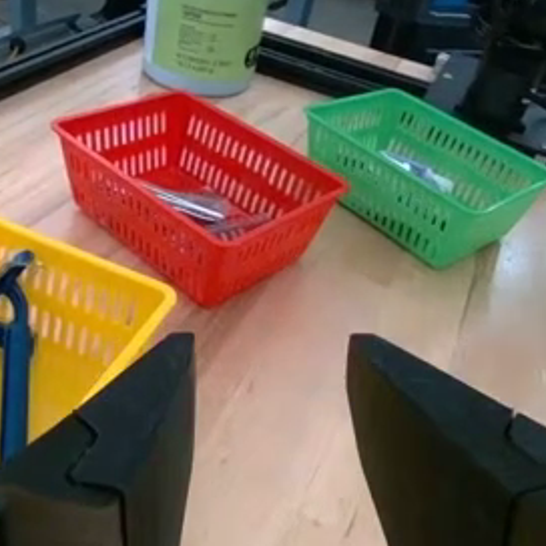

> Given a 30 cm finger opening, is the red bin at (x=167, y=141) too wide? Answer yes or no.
No.
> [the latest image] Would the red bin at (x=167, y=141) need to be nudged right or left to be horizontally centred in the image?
Right.
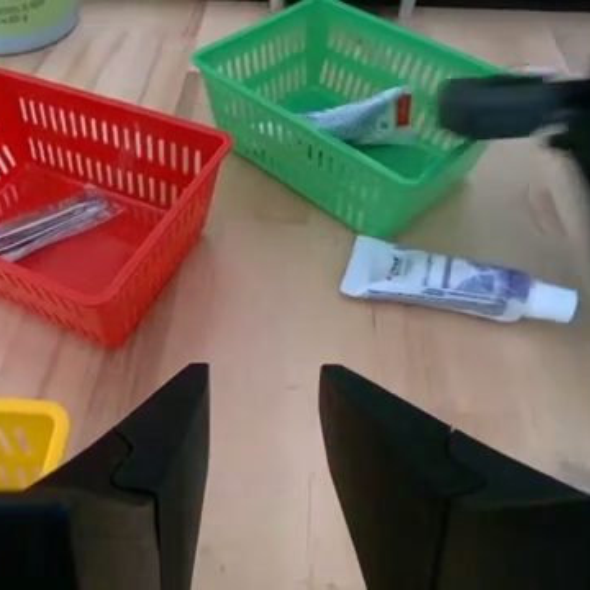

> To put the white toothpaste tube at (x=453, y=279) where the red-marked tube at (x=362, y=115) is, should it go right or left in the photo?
Left.
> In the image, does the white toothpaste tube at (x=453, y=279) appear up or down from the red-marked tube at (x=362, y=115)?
Down.
